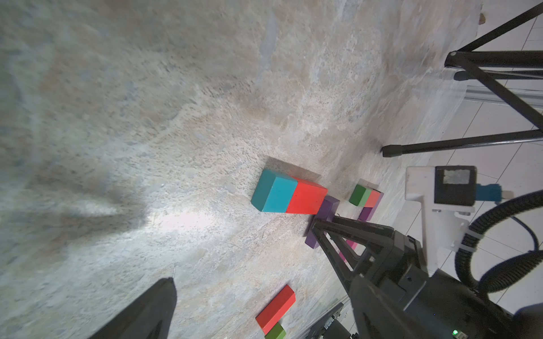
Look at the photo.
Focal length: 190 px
Right now, the teal block at (272, 195) is 6.2cm from the gripper tips.
Distance from the claw tips to the orange-red block at (310, 193) is estimated at 10.1cm.
The remaining forward travel before the fingers are even with the green block at (361, 193) is 18.3cm.
With respect to the gripper tips, the lateral displacement of the green block at (361, 193) is 14.7cm to the right.
